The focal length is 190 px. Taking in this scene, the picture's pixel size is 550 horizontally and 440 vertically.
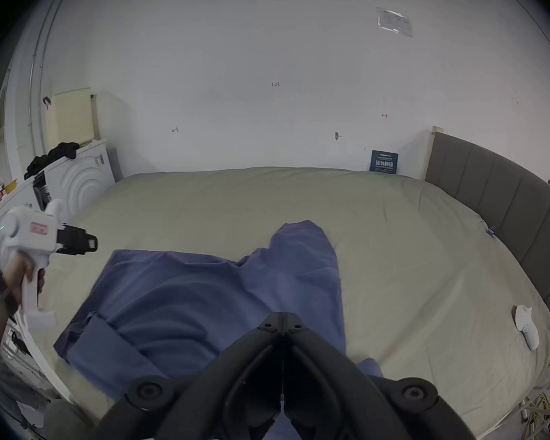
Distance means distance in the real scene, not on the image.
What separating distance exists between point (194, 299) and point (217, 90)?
1096 mm

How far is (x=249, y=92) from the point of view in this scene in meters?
0.90

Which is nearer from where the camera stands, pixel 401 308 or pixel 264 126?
pixel 401 308

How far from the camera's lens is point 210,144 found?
1.07m

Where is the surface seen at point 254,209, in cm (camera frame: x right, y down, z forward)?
(-6.7, -3.4, 61.2)

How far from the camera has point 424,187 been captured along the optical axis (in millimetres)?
767

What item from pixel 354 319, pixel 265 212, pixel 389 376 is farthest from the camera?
pixel 265 212

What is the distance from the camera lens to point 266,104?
0.93 meters

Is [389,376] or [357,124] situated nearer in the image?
[389,376]

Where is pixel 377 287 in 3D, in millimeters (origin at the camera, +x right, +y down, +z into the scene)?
(201, 132, 325)

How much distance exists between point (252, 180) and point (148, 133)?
908mm

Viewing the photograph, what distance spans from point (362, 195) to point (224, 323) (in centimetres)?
65.0

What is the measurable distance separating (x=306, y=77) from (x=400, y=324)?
1104 mm

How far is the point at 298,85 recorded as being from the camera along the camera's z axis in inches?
33.76

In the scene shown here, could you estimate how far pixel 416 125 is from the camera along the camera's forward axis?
0.85m

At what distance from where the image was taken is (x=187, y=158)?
1135 millimetres

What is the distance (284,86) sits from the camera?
868 mm

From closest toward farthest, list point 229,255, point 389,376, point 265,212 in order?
point 389,376 < point 229,255 < point 265,212

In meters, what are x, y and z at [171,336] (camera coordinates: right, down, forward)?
(-0.147, 0.159, 0.209)

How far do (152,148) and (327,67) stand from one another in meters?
1.21

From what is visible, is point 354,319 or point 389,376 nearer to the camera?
point 389,376

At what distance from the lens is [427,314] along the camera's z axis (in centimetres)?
25.3

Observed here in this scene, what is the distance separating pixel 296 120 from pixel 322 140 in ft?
0.60
